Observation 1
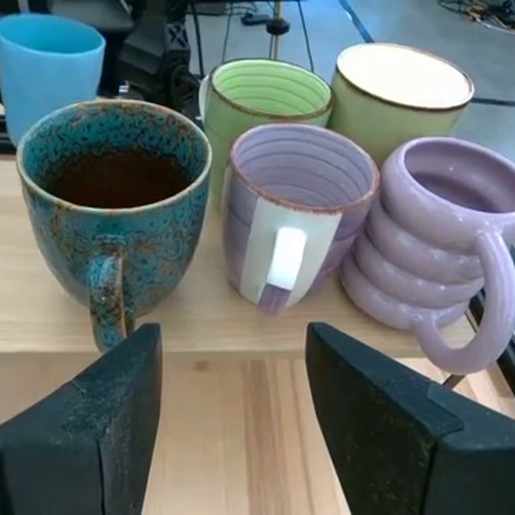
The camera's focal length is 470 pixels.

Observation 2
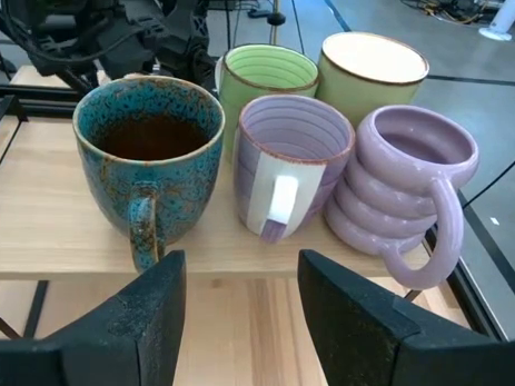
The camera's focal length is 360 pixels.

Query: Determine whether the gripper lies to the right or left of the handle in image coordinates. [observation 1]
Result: left
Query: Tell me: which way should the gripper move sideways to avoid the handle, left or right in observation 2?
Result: right
